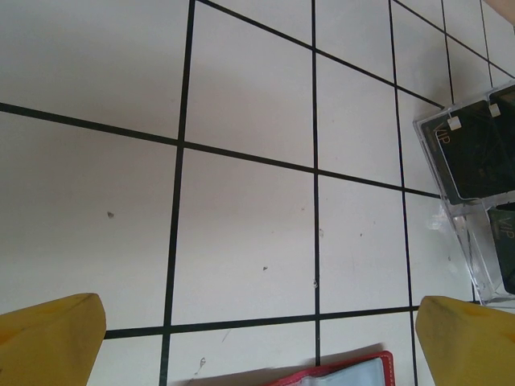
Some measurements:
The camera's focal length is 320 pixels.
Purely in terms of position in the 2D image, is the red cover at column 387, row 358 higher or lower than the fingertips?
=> lower
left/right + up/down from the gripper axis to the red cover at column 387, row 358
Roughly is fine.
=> right: 4 in; down: 5 in
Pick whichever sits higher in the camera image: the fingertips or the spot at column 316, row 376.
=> the fingertips
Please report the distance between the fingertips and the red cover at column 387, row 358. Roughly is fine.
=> 7 in
